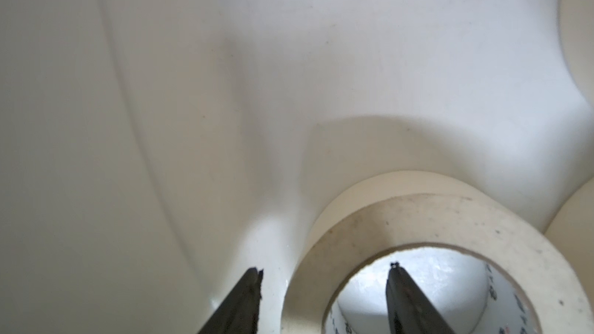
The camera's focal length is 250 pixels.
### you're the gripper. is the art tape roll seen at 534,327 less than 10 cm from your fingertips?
Yes

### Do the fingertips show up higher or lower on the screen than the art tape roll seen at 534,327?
Higher

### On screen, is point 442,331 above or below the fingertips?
Below

